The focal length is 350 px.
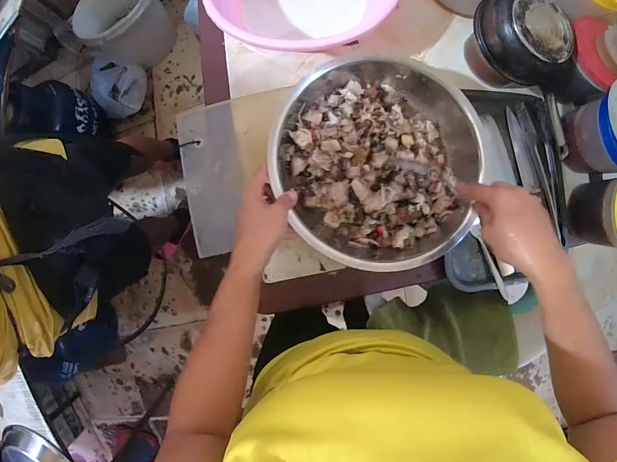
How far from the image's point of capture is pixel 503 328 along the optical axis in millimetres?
481

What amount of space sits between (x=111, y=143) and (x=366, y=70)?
0.487 metres

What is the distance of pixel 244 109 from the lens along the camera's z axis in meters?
0.527

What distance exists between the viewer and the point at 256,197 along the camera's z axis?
39.2 cm

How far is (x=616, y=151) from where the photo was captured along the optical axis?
373 millimetres

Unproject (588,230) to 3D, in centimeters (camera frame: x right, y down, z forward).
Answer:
(55.9, -1.3, 53.2)

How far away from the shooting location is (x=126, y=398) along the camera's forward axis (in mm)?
1308

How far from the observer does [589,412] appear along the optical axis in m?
0.231

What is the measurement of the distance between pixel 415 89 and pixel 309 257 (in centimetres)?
32.2

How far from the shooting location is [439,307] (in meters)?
0.590

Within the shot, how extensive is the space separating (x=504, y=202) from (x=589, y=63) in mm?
368

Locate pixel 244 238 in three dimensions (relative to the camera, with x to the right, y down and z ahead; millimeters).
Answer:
(-69, 8, 368)

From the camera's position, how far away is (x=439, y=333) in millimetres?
524

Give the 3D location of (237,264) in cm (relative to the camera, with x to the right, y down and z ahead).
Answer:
(-7.6, 3.5, 36.3)

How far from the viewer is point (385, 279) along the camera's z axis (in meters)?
0.521
